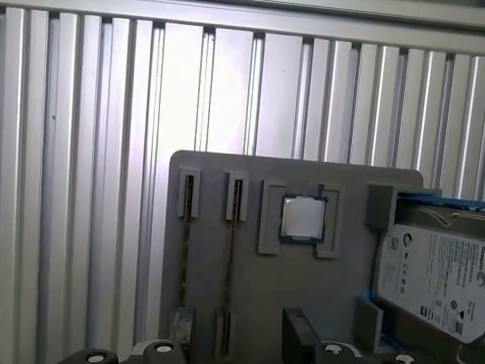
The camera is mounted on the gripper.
In reality, the chip is 32 mm wide.
Looking at the drive and the grey holder, the one further back is the grey holder.
Going straight from the chip @ (302,219) to the grey holder @ (345,184) covers 47 mm.
